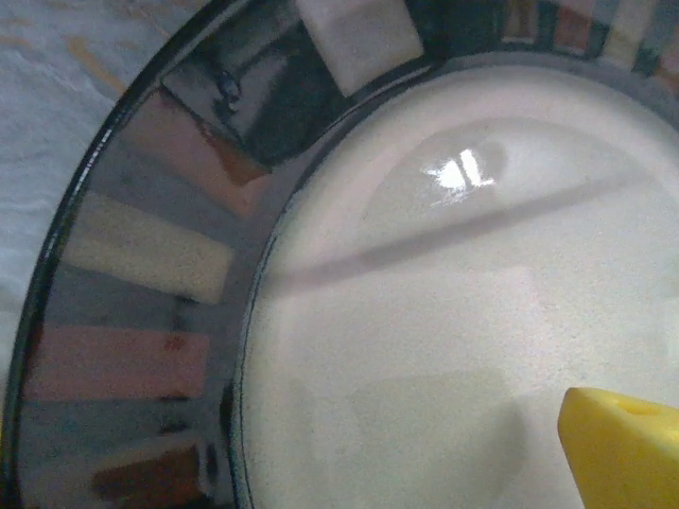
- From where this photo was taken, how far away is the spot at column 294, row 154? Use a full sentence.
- Along the camera's viewing axis, the spot at column 294, row 154 is 10.4 cm out.
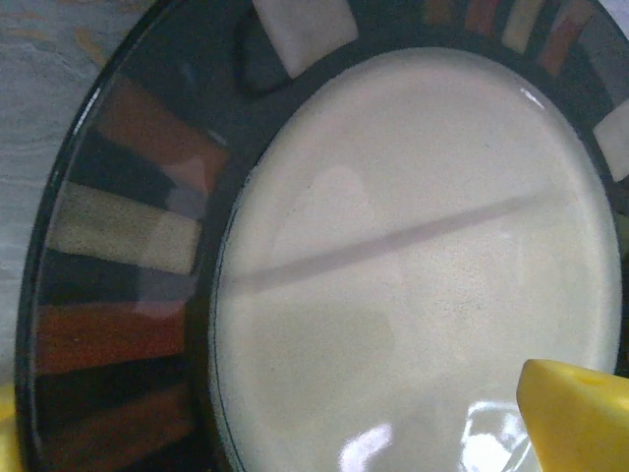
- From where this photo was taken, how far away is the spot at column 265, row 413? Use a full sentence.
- Along the camera's viewing axis, the spot at column 265, row 413 is 10.8 cm out.
